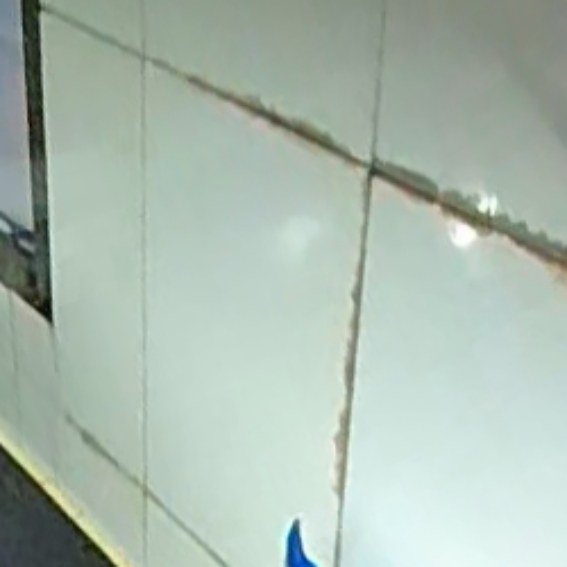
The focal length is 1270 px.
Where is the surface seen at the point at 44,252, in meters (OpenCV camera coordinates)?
(-0.181, -0.023, 0.951)

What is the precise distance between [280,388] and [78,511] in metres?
0.220

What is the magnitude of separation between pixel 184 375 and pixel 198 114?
325mm

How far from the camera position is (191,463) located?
116.0 cm

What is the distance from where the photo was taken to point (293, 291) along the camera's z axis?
3.409 ft

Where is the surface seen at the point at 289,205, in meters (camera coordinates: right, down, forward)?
(0.004, -0.058, 0.959)

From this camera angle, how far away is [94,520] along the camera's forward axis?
3.228ft

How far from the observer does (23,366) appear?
3.425 feet

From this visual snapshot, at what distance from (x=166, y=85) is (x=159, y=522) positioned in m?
0.360

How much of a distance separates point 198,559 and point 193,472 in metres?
0.163

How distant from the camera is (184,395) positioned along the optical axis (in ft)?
3.666

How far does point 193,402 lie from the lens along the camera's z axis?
1.121m

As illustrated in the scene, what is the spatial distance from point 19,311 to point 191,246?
0.148m

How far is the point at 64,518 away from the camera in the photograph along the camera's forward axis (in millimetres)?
937

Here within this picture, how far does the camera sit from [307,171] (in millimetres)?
930

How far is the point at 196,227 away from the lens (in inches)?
38.22

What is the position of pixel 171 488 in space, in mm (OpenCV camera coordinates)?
(-104, 190, 1160)
